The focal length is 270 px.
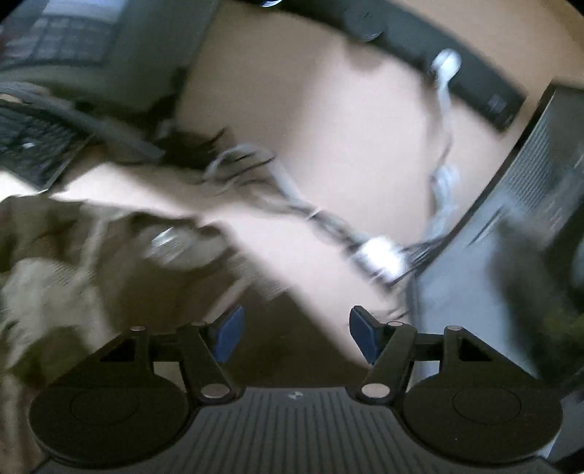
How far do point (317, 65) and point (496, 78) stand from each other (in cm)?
29.7

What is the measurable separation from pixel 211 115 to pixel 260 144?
4.31 inches

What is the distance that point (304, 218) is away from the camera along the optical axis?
0.446 metres

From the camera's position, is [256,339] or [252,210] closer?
[256,339]

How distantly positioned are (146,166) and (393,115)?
407mm

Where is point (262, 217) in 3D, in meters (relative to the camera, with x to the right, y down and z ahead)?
(-0.050, -0.048, 0.401)

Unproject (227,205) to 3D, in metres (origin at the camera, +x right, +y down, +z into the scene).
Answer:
(-0.103, -0.066, 0.387)

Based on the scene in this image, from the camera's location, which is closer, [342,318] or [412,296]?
[342,318]

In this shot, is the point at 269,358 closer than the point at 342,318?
Yes

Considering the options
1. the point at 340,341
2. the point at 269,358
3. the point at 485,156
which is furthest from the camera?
the point at 485,156

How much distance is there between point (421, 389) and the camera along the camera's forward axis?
5.3cm

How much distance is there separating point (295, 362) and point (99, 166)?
15.57 inches

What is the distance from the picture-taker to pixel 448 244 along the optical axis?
0.396 metres

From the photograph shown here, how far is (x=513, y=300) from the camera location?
216 millimetres

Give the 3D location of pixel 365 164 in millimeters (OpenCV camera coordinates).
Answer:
(117, -144, 433)

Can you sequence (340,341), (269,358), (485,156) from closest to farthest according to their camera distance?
(269,358), (340,341), (485,156)

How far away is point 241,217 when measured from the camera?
378mm

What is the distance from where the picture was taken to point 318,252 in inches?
15.60

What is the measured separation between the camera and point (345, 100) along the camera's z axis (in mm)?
381

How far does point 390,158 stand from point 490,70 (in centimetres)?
24.5

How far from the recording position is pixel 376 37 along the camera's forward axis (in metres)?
0.294

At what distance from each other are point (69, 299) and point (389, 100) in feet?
1.599

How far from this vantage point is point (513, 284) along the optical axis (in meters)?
0.226
